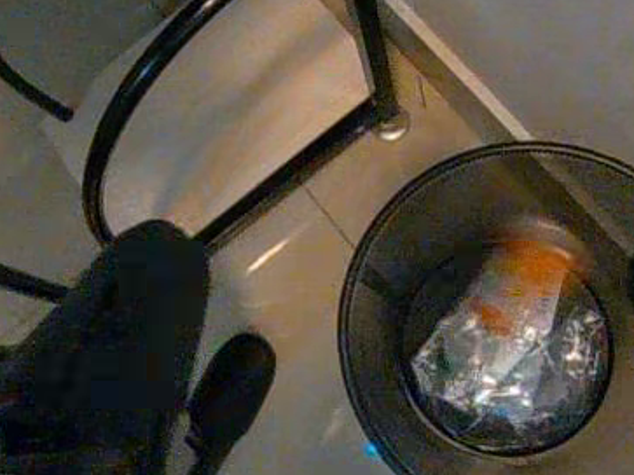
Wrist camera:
Q1. When you look at this photo, can you tell me which of the two, the bin at x=388, y=372 or the surface at x=123, y=275, is positioned farther away from the camera that took it? Tell me briefly.
A1. I'd go with the bin at x=388, y=372.

Q2. distance from camera to the surface at x=191, y=470? Report lengths in millimeters. Tell me briefly.
A2. 683 mm or so.

Q3. How far away does the surface at x=505, y=344 sit from the point where this was shot? Report lengths in millimeters. Tell me briefly.
A3. 608 mm or so.

Q4. Which of the surface at x=184, y=259 and the surface at x=323, y=84 is at the greater distance from the camera? Tell me briefly.
A4. The surface at x=323, y=84 lies farther out.

Q5. Is the surface at x=444, y=416 nearer than 1300 mm to the camera or not?
A5. Yes

Q6. How far does the surface at x=72, y=406 lie from the point of view of this shot? Report lengths in millimeters. Tell me briefly.
A6. Depth: 67 mm.

Q7. I'm wondering how far the surface at x=505, y=344 is from the bin at x=388, y=372. Report lengths in millimeters. Tell me briefly.
A7. My estimate is 107 mm.

